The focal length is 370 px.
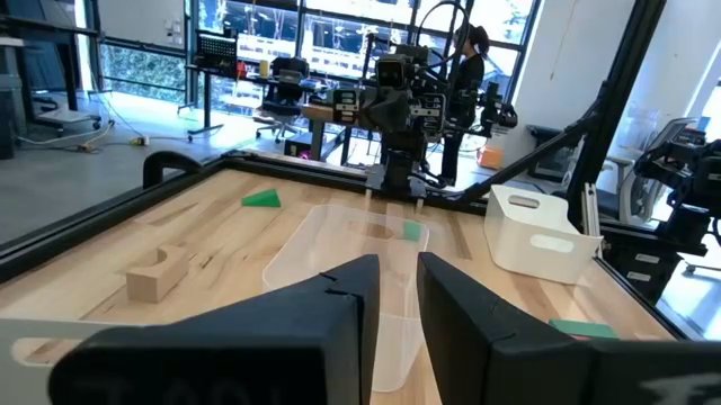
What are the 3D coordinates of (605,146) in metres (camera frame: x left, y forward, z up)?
(-0.471, 0.706, 0.116)

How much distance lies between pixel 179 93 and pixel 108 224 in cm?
440.2

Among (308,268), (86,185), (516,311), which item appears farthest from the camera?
(86,185)

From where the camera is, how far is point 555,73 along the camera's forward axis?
3796 mm

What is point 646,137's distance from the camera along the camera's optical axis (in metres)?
3.468

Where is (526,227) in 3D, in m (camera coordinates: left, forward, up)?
(-0.228, 0.511, -0.030)

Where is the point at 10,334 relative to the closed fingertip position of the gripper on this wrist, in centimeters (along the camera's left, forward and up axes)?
(21.1, 9.6, -5.4)

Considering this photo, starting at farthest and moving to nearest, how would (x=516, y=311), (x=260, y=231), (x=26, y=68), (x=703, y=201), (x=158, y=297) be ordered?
(x=26, y=68) > (x=703, y=201) > (x=260, y=231) > (x=158, y=297) > (x=516, y=311)

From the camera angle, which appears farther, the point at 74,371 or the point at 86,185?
the point at 86,185

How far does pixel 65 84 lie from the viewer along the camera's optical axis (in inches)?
140.38

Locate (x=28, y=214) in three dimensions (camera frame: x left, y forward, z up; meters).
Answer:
(1.852, 1.992, -0.045)

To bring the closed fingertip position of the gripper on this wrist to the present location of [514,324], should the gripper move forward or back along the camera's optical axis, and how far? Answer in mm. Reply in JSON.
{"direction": "back", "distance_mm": 47}

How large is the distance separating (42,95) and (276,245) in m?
4.429

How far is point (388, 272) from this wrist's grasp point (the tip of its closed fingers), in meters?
0.383

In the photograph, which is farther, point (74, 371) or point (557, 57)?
point (557, 57)

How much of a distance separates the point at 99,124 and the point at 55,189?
1549 mm

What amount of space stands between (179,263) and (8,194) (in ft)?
8.668

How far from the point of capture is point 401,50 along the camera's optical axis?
2.046ft

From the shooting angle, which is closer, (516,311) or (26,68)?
(516,311)

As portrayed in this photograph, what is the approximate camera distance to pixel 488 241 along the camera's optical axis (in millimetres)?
627

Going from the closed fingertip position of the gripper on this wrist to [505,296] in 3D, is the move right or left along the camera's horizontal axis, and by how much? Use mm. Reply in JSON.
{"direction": "right", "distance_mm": 174}

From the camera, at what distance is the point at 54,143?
307.7cm

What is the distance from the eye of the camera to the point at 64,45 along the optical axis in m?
3.421

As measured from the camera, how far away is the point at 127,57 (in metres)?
4.155

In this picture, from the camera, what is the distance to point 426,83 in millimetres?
639

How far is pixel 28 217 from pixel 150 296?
2290mm

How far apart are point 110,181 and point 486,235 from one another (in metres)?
2.802
